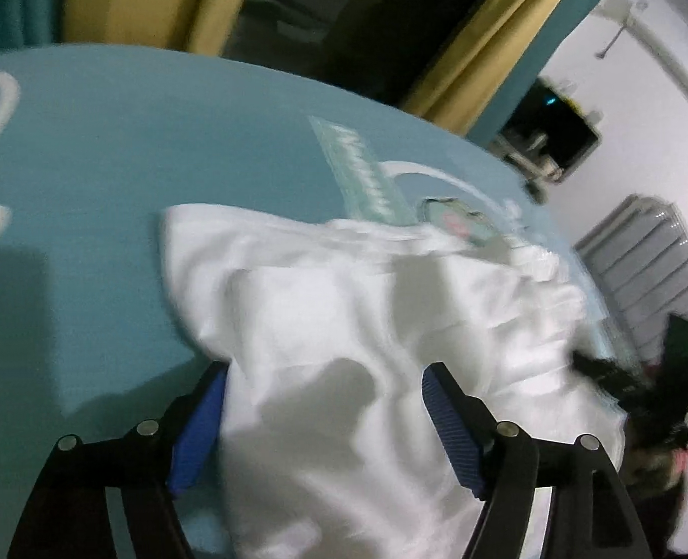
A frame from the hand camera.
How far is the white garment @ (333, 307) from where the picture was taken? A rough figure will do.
about 154 mm

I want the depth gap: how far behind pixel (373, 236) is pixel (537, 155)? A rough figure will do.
about 1142 mm

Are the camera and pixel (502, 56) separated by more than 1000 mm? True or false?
false

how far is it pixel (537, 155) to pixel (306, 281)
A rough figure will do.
about 1750 mm

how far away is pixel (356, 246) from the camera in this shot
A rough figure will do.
about 191 mm

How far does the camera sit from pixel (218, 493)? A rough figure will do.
about 90 mm

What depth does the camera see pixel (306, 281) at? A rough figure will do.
about 150 mm

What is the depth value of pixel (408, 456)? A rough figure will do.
about 124 mm

